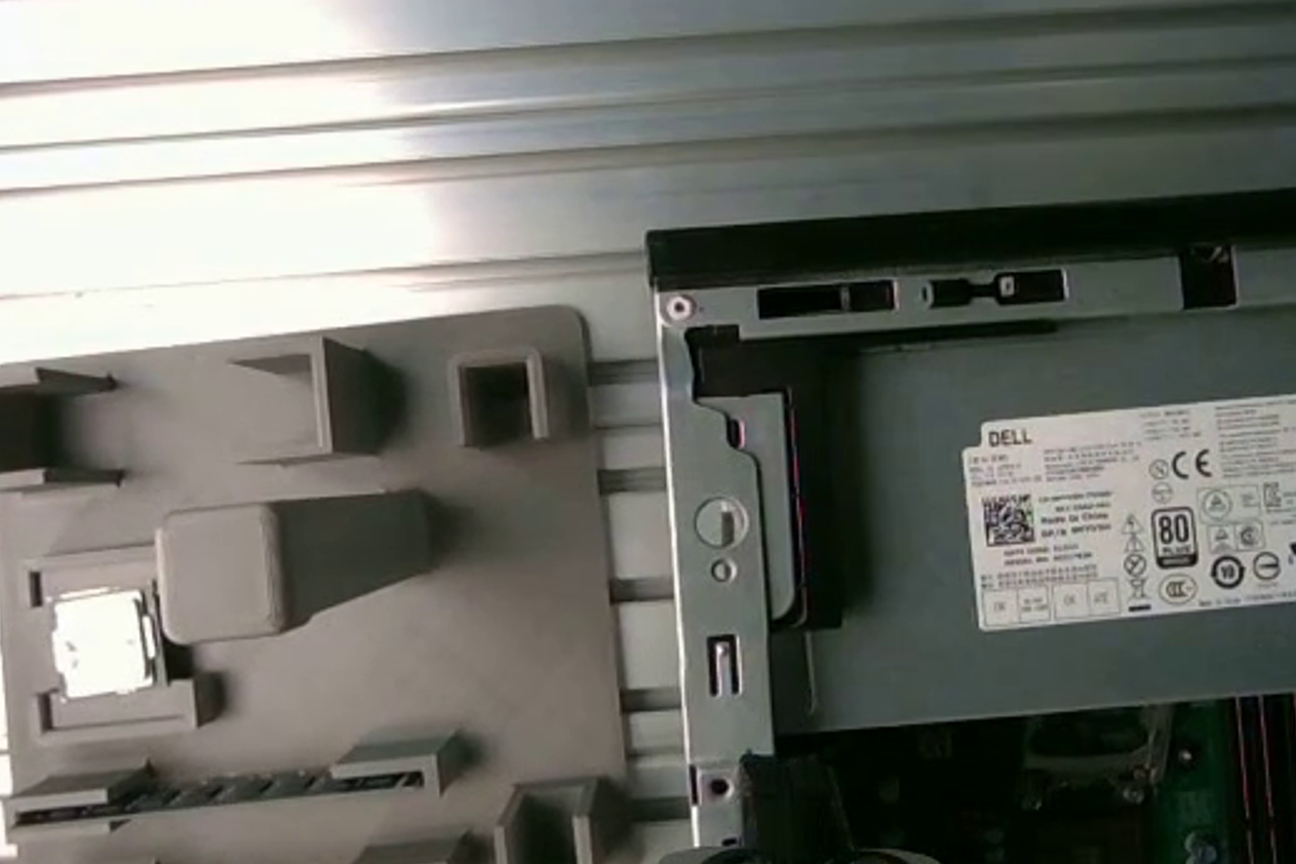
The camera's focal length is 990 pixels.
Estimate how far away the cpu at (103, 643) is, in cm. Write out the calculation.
Real size ≈ 3.5 cm
Edges: (97, 591), (110, 692)
Size in the image = √((110 − 97)² + (692 − 591)²) = 102 px
Distance = focal length × real size ÷ size in the image = 990 × 3.5 ÷ 102 = 34.0 cm
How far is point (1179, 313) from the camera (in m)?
0.197
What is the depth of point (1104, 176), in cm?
36.7
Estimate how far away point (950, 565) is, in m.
0.202
